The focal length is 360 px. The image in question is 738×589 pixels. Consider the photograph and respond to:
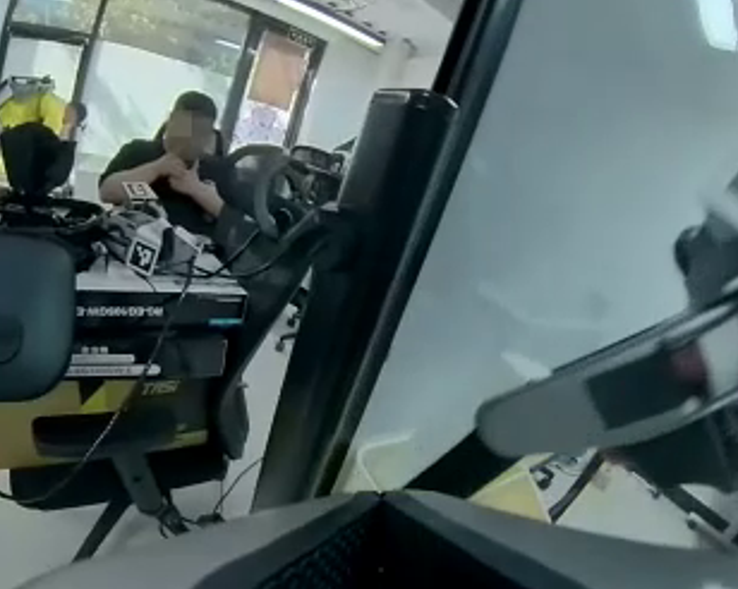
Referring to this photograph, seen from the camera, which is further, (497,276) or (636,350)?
(497,276)

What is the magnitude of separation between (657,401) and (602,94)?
176 millimetres

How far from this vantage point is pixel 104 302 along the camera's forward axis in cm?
52.3

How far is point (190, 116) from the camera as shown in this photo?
3.947 ft

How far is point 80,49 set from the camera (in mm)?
2029

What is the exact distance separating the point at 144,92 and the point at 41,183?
2764 millimetres

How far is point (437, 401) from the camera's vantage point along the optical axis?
0.714 ft

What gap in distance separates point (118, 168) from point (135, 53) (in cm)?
208.8

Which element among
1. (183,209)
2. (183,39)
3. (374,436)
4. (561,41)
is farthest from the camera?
(183,39)

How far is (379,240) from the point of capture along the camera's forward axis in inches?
4.93

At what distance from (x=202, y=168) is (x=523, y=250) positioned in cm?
138.7

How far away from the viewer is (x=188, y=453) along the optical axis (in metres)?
0.720

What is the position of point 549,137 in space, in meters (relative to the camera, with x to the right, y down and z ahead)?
(0.092, -0.080, 0.165)

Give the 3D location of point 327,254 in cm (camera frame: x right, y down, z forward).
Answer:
(-1.5, -1.4, 12.8)

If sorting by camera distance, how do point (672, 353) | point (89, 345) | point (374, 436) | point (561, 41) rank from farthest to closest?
point (89, 345) > point (374, 436) > point (561, 41) > point (672, 353)

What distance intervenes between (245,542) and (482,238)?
0.156 metres

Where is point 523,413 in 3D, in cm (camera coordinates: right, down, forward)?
(5.5, 4.2, 11.9)

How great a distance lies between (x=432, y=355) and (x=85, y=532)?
120.7 cm

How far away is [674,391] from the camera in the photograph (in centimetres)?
8.3

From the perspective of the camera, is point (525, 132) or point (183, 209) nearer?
point (525, 132)

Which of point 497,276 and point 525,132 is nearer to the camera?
point 525,132

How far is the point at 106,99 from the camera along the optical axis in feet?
7.602

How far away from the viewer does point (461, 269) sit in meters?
0.172
